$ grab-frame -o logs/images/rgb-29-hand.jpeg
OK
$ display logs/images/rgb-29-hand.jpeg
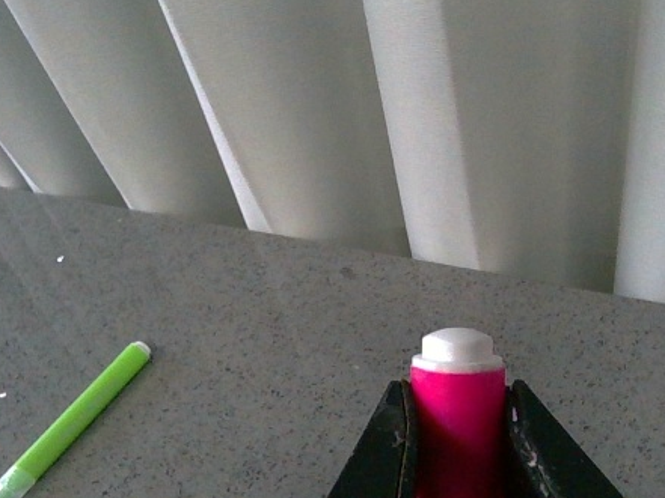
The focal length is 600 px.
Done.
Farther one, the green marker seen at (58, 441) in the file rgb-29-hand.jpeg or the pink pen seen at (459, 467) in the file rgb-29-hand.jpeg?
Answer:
The green marker.
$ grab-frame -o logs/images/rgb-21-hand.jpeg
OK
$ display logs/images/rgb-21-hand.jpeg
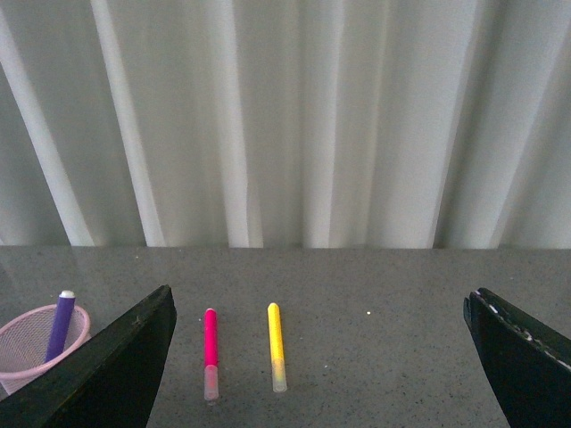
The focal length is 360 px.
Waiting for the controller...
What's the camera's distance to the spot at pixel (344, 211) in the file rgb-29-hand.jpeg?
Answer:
Approx. 46.5 centimetres.
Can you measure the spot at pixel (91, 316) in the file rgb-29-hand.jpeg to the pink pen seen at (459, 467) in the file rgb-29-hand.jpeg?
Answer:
Approx. 42.5 centimetres.
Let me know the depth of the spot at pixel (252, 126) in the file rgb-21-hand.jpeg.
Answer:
Approx. 54.9 centimetres.
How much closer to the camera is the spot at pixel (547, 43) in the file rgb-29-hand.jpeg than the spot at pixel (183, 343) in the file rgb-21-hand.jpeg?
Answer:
13.5 centimetres.
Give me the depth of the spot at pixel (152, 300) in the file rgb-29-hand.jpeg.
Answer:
Approx. 45.9 centimetres.
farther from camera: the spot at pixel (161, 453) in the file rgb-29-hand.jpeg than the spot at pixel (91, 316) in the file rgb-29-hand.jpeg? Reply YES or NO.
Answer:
NO.
